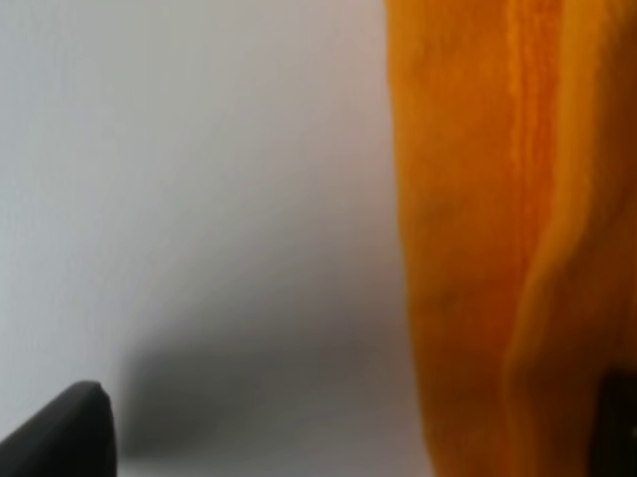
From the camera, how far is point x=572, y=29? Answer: 10.0 centimeters.
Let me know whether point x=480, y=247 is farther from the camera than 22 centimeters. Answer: Nope.
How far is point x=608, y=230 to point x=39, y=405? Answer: 9.3 centimeters.
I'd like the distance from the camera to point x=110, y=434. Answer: 10.9 centimeters.
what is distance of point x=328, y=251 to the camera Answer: 12.4 centimeters.
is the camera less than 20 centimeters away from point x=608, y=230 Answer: Yep.
